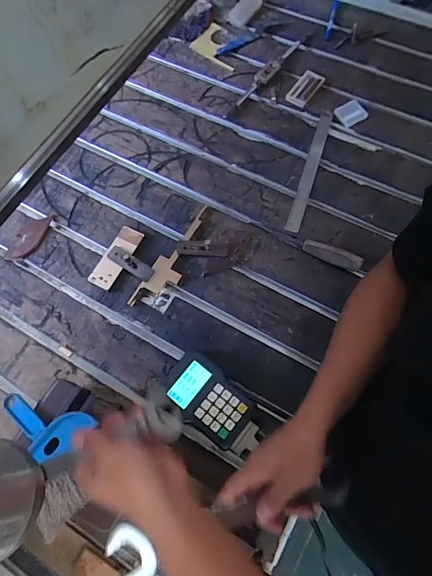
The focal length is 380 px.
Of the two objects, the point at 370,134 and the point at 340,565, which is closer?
the point at 370,134

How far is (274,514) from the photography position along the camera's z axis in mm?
384

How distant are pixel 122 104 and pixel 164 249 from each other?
0.384m

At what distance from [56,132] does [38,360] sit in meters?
0.419

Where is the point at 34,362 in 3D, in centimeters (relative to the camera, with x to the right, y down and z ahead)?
(-32.5, 13.4, 67.3)

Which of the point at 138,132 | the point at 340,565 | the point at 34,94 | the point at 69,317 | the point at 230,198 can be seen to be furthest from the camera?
the point at 340,565

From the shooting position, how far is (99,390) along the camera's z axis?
645 mm

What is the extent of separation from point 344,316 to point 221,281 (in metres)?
0.316

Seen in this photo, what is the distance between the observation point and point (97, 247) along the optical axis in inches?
29.82

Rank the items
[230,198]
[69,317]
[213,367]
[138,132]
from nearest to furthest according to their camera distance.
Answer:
[213,367] → [69,317] → [230,198] → [138,132]

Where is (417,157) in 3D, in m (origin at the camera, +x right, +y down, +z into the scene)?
(0.422, -0.274, 0.787)

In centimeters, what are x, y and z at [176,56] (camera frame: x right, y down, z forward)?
(-9.8, -57.7, 93.6)

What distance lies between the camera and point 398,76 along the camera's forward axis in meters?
0.873

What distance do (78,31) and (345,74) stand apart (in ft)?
2.318

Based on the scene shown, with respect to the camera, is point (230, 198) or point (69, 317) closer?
point (69, 317)

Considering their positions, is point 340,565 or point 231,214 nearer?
point 231,214

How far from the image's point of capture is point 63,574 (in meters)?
0.546

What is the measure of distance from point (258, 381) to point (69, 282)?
408 millimetres

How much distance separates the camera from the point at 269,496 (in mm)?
387

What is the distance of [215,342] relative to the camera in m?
0.673

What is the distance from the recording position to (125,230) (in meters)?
0.742

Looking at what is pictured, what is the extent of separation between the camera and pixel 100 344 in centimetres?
67.8

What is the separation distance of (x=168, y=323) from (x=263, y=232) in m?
0.258
